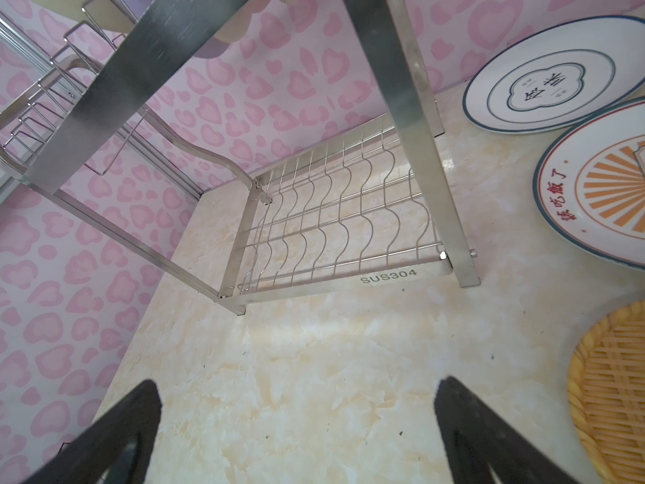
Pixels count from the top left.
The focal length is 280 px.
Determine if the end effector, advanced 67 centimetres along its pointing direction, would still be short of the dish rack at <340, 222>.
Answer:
Nope
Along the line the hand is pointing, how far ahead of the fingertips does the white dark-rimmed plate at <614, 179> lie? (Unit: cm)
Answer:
Approx. 21.9 centimetres.
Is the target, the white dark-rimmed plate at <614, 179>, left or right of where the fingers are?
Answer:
Right for the white dark-rimmed plate at <614, 179>.
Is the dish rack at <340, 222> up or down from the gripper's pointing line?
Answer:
Move the gripper down.
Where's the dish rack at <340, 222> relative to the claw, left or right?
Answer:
I'm going with right.
